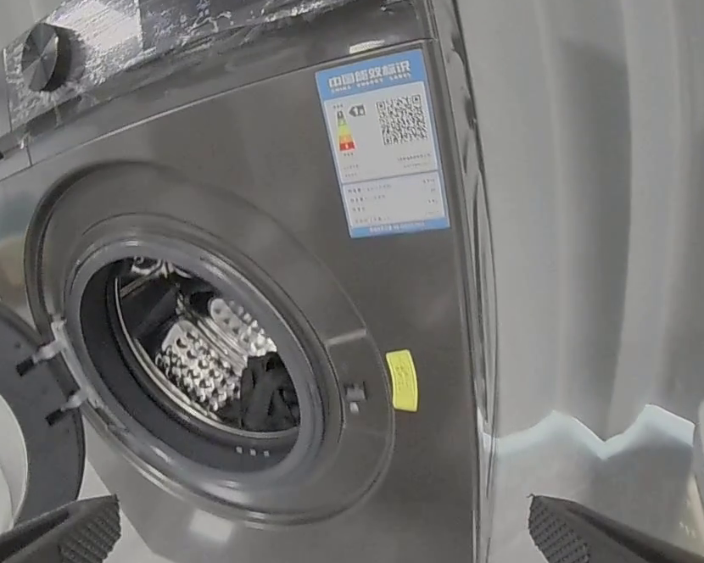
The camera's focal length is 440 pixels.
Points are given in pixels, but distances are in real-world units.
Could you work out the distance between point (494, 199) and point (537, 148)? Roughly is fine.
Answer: 113 mm
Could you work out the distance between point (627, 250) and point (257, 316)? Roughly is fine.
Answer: 577 mm
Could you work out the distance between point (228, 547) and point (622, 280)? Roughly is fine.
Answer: 737 mm
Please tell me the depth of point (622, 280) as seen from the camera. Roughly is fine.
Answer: 653 mm
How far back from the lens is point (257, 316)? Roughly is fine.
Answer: 366 mm
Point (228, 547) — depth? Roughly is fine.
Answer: 580 mm
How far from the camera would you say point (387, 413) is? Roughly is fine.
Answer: 371 mm
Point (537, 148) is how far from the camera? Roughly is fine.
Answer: 661 mm
